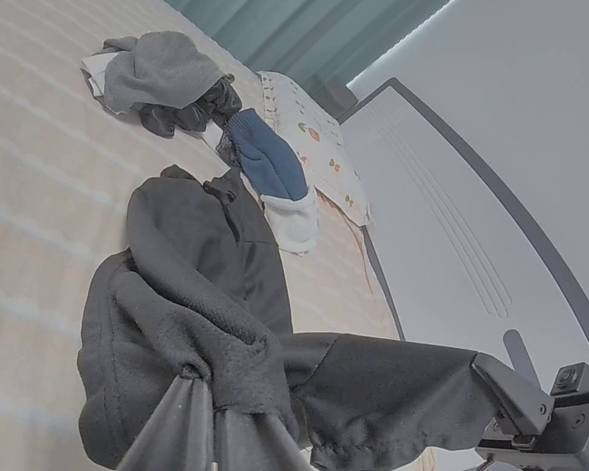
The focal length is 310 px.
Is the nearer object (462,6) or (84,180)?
(84,180)

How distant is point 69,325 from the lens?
0.697 ft

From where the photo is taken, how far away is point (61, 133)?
0.291 m

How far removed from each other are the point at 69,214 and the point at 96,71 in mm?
257

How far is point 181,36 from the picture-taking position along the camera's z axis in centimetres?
42.9

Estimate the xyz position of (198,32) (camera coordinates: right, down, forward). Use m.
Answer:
(-0.335, -0.785, 1.020)

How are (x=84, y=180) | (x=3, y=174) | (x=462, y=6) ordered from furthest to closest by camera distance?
(x=462, y=6) → (x=84, y=180) → (x=3, y=174)

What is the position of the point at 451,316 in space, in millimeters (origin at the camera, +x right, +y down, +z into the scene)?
(395, 199, 762)

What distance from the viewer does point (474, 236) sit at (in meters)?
0.821

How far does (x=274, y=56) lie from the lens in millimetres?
1533

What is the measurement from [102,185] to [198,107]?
0.262 metres

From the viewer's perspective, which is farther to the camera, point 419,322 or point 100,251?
point 419,322

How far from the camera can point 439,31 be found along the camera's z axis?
1344 mm

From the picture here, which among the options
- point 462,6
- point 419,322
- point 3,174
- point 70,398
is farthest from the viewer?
point 462,6

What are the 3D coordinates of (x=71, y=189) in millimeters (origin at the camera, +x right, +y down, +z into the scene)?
(-234, -48, 273)

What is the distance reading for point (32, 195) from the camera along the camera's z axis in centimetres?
23.1

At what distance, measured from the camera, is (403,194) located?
104.0cm

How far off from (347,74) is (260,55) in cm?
51.1

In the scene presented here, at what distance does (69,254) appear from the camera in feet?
0.790

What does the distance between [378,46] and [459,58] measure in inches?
20.91

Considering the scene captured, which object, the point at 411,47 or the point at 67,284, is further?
the point at 411,47

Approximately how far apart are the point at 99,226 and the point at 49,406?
18.6 cm

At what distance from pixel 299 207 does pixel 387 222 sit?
0.554 m
